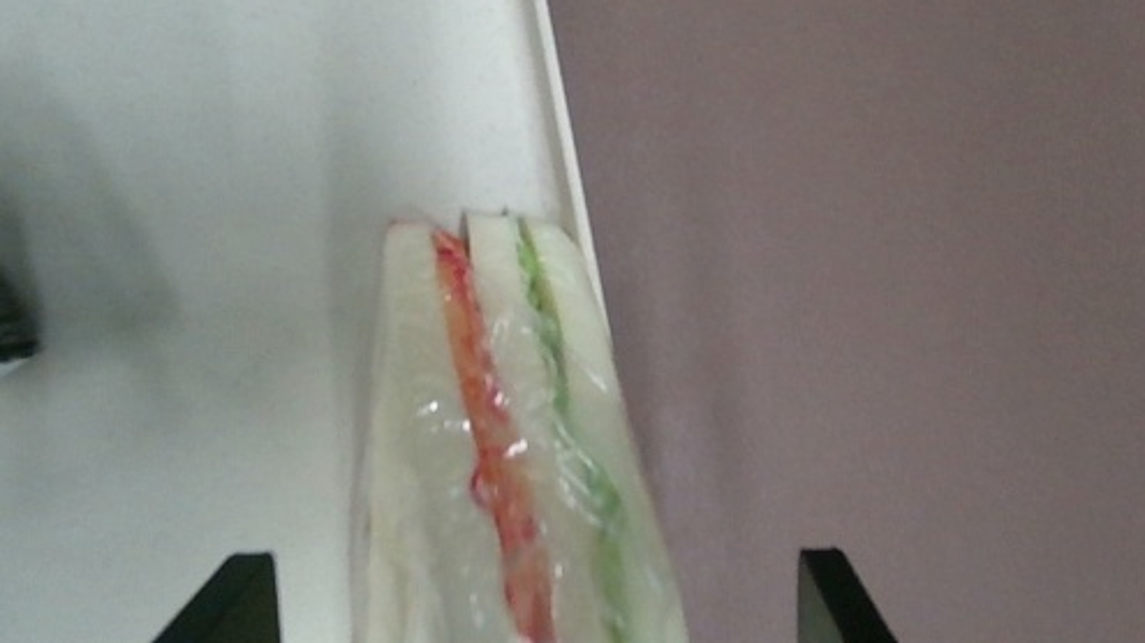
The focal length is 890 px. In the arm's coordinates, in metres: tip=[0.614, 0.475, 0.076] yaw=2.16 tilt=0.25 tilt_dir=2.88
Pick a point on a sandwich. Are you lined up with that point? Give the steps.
Sandwich: pixel (512, 556)
Going straight down, the gripper lands at: (522, 497)
Error right in the picture: about -0.003 m
Error up in the picture: about -0.011 m
Picture right, in the arm's axes = (cos(yaw), sin(yaw)) = (cos(2.16), sin(2.16)) = (-0.556, 0.831)
Picture up, in the arm's axes = (-sin(yaw), cos(yaw)) = (-0.831, -0.556)
Move = error right * picture right + error up * picture up = -0.003 * (-0.556, 0.831) + (-0.011) * (-0.831, -0.556) = (0.011, 0.004) m
Target = tip + move = (0.614, 0.475) + (0.011, 0.004) = (0.625, 0.479) m
Distance to move = sqrt(0.011^2 + 0.004^2) = 0.012 m
Lined up (within 0.02 m)? 0.012 < 0.02, so yes
